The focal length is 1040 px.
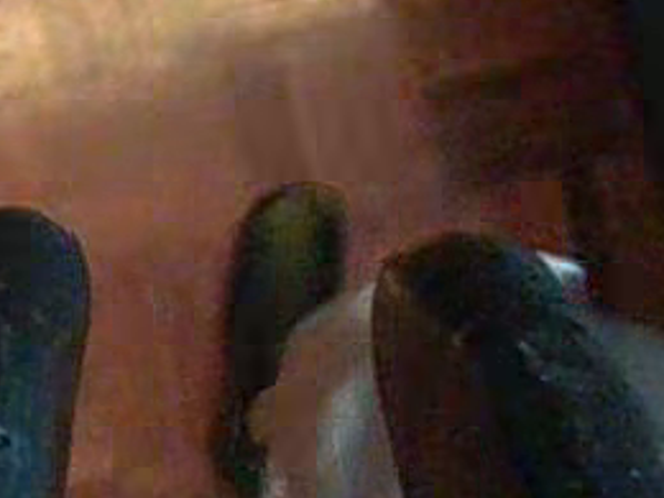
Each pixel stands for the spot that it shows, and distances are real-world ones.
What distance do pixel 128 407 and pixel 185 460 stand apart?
0.164 feet

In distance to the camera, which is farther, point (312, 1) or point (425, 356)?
point (312, 1)

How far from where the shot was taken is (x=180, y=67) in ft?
2.117

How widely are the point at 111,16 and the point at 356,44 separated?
156mm

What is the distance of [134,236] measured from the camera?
0.647 meters

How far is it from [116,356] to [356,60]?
0.243 m

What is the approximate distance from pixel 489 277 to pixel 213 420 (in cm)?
59.0

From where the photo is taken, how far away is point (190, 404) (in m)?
0.658

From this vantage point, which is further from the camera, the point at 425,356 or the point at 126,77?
the point at 126,77

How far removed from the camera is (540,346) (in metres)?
0.079

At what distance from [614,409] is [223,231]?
1.936 ft

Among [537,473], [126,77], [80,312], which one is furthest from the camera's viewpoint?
[126,77]

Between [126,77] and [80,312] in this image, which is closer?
[80,312]

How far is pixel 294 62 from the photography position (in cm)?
65.6

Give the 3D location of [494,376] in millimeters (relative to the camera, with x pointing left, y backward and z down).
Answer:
(-11, -77, 9)

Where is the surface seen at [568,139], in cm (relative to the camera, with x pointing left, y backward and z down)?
(-14.6, -68.4, -6.9)

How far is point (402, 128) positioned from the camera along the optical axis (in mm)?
668

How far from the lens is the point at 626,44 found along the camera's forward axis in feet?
2.247

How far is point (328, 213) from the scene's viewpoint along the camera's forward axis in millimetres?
652

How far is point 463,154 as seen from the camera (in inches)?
26.55

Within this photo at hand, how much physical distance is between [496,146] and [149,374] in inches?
10.40

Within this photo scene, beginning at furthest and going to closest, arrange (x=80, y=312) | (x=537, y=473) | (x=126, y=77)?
(x=126, y=77), (x=80, y=312), (x=537, y=473)

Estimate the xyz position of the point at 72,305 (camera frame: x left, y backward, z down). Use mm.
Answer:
(23, -88, 5)
